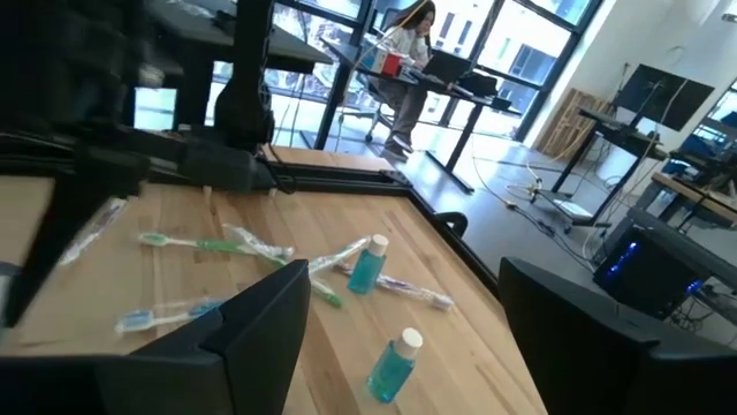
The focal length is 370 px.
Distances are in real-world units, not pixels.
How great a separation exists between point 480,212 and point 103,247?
2.942 m

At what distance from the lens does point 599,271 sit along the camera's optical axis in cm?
281.4

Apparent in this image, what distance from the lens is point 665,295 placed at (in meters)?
2.427

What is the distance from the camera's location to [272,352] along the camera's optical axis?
0.076m

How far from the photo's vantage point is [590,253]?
321.5 cm

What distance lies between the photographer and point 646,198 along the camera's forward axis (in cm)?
281.9

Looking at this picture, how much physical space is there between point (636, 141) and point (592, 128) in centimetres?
51.1

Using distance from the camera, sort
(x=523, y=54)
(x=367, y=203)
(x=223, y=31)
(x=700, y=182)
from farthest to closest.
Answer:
(x=523, y=54), (x=700, y=182), (x=223, y=31), (x=367, y=203)

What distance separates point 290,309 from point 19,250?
46.6 centimetres

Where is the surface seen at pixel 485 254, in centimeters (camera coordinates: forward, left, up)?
(255.9, -75.2, -32.4)

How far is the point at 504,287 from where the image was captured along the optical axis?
10.3 cm

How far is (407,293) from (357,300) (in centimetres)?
8.5

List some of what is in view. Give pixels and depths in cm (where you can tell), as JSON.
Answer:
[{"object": "person", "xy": [405, 52]}, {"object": "desk", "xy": [432, 80], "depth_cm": 267.0}]

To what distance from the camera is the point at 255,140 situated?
0.588 meters

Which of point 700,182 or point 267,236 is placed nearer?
point 267,236

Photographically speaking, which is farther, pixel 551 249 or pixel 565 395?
pixel 551 249

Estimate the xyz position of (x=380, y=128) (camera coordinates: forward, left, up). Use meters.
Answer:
(3.744, -0.046, 0.788)

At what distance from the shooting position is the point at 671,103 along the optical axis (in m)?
2.818
